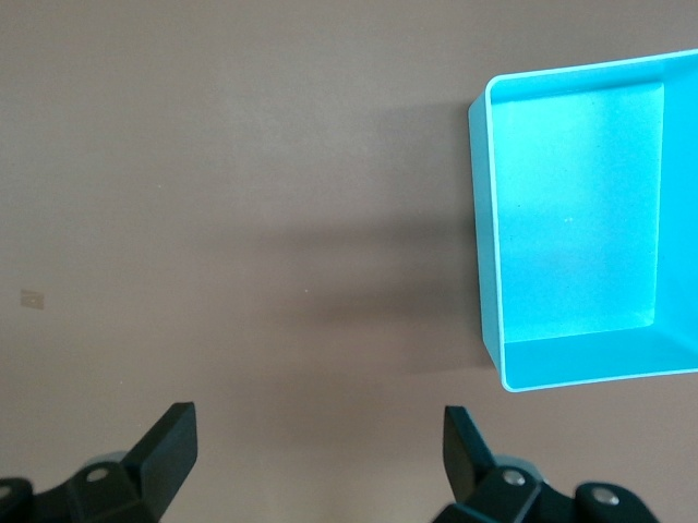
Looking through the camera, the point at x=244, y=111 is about 48.7 centimeters away.
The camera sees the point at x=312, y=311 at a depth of 53.8 centimeters.
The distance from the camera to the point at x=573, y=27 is 46.5 centimeters.
